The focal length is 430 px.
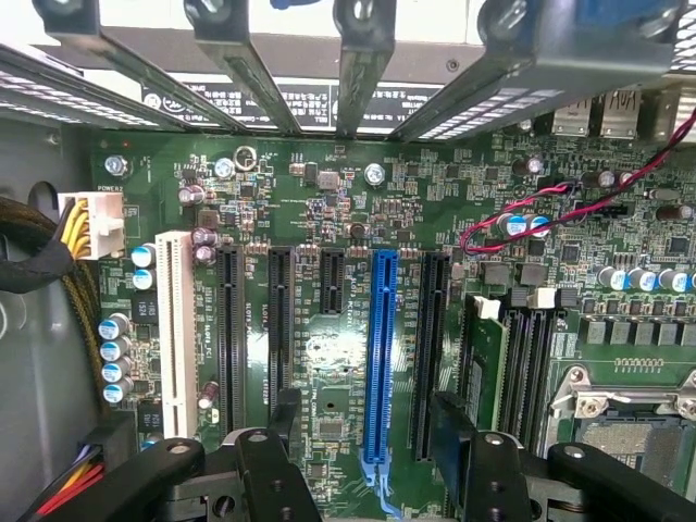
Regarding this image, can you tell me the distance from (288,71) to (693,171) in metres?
0.167

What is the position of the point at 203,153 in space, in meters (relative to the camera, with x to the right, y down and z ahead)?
(-0.055, -0.043, 0.165)

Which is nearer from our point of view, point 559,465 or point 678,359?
point 559,465

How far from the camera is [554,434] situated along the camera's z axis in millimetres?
190

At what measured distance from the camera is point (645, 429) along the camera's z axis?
0.190 m

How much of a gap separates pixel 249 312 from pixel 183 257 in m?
0.035

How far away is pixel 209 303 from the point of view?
17.5 centimetres

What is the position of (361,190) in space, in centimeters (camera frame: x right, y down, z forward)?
(0.6, -3.0, 17.0)

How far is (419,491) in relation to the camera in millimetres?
195

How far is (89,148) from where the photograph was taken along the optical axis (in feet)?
0.533

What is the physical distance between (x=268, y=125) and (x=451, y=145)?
7.2 centimetres

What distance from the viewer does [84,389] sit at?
17.5 cm

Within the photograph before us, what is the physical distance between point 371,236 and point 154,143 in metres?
0.091

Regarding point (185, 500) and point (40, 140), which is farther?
point (40, 140)

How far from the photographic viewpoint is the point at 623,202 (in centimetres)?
17.3

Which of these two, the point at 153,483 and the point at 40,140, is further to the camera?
the point at 40,140

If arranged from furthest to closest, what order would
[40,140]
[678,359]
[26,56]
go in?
[678,359]
[40,140]
[26,56]

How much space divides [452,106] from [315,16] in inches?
4.00

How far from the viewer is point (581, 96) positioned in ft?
0.255

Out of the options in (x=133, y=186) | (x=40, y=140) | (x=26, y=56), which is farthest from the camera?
(x=133, y=186)

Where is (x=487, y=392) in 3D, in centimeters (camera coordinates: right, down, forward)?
(5.2, 4.7, 15.9)

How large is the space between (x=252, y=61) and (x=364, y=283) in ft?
0.381

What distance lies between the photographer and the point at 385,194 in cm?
17.0
